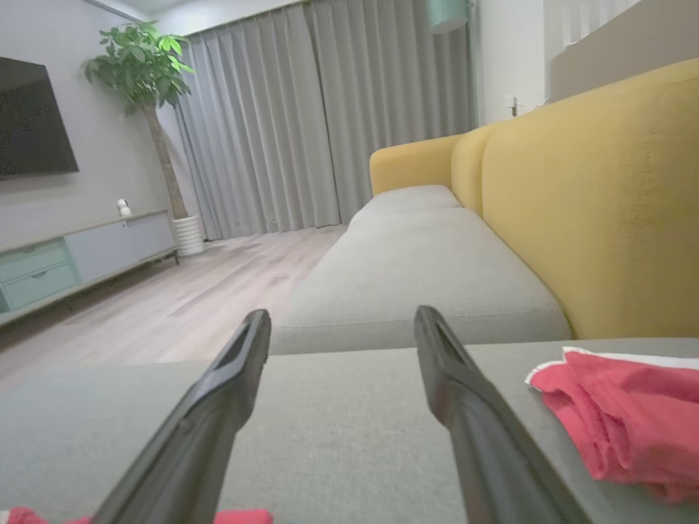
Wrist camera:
When you look at this photo, can you tell me which of the two, the yellow backrest located at <636, 196> or the surface at <95, 129>, is positioned farther away from the camera that took it?
[1] the yellow backrest located at <636, 196>
[2] the surface at <95, 129>
2
When you look at this photo, can you tell me which of the two, the surface at <71, 81> or the surface at <20, 188>, is positioned farther away from the camera that took it?
[1] the surface at <20, 188>
[2] the surface at <71, 81>
2
When you look at this photo, can you tell me which of the two, the surface at <255, 55> or the surface at <70, 463>, is positioned farther away from the camera that took it?
[1] the surface at <70, 463>
[2] the surface at <255, 55>
2
When you look at this photo, can you tell me which of the two, the surface at <531, 419> or the surface at <479, 295>, is positioned farther away from the camera that took it?
[1] the surface at <479, 295>
[2] the surface at <531, 419>
1
